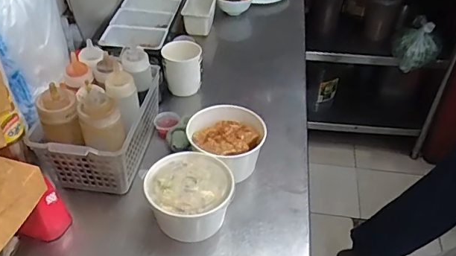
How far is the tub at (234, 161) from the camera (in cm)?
77.8
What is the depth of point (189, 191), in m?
0.65
